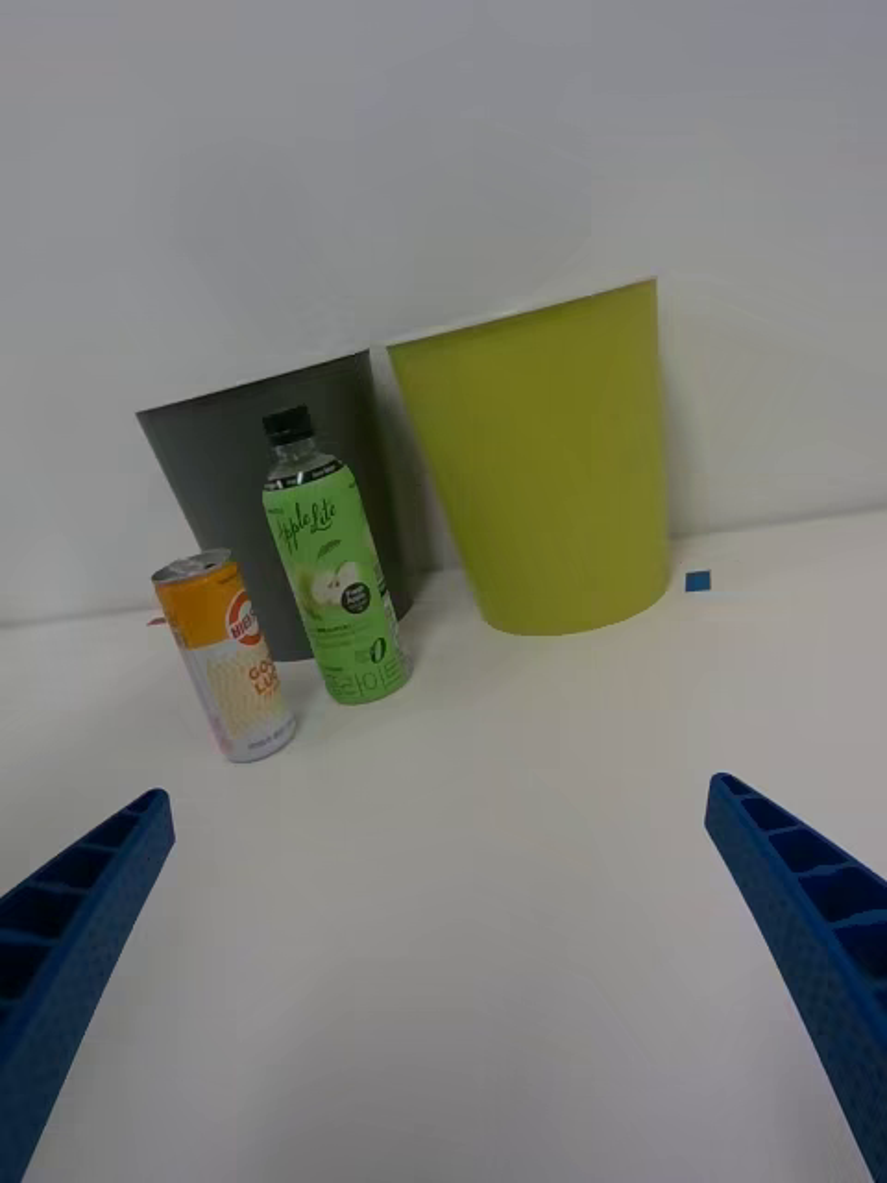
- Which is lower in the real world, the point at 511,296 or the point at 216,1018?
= point at 216,1018
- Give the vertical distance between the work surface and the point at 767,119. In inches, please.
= 12.1
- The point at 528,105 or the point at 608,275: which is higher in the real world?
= point at 528,105
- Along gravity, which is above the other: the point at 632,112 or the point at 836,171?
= point at 632,112
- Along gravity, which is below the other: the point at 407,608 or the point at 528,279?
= point at 407,608
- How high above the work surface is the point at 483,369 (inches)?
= 7.8
